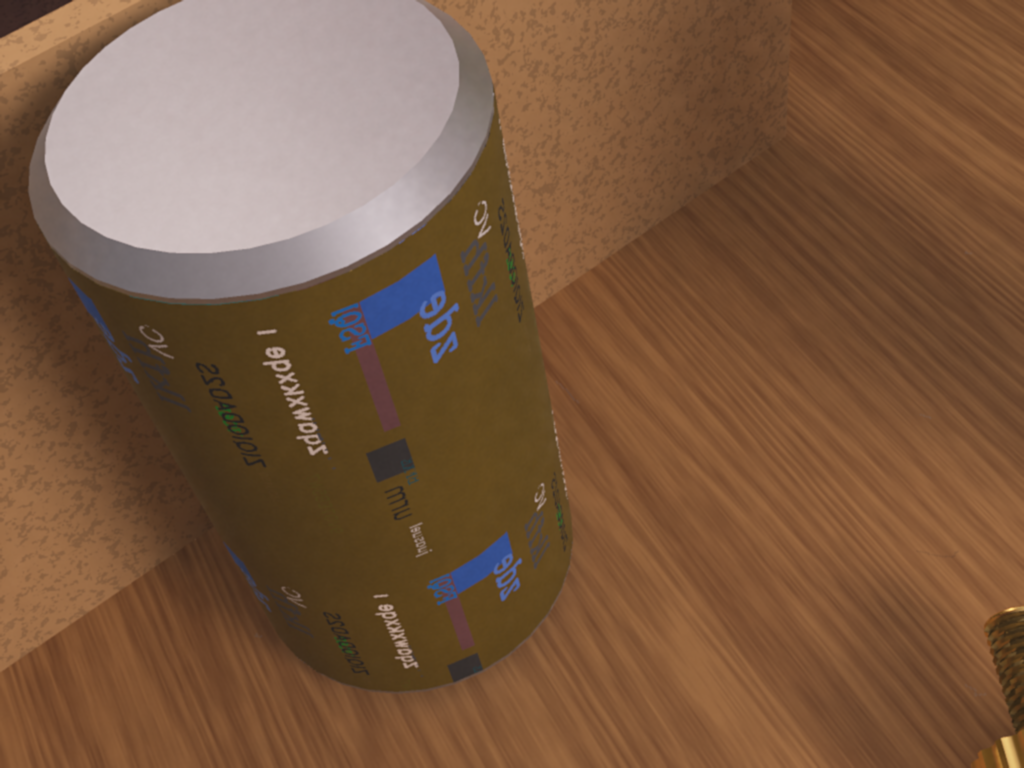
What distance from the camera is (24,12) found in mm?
415

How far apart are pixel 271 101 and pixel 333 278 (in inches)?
1.25

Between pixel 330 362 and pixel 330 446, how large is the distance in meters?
0.018

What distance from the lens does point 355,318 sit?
16.8 cm

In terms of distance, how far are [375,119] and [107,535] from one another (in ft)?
0.431

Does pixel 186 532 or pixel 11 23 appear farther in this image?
pixel 11 23

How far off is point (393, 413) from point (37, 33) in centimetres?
8.2

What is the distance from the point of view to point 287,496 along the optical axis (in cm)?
19.6

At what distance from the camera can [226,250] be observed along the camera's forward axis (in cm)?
16.0

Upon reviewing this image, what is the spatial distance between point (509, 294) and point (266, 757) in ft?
0.367

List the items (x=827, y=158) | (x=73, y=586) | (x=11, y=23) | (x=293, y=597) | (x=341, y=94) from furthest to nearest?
1. (x=11, y=23)
2. (x=827, y=158)
3. (x=73, y=586)
4. (x=293, y=597)
5. (x=341, y=94)

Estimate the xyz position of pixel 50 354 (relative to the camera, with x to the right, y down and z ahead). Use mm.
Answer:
(-82, -5, 229)

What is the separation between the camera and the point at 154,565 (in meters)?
0.279

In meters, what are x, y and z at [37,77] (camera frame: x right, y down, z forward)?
(-0.072, -0.047, 0.197)

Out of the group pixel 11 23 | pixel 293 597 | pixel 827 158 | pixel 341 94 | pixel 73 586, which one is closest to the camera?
pixel 341 94

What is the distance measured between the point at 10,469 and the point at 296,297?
104 millimetres

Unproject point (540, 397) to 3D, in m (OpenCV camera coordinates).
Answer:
(0.005, 0.002, 0.220)

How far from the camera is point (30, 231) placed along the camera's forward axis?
8.33 inches

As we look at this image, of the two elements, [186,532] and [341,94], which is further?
[186,532]

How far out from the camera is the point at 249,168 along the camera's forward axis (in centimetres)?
16.9

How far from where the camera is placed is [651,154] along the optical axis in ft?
1.000

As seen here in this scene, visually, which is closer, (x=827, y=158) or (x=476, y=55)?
(x=476, y=55)

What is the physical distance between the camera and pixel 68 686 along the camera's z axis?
0.867ft
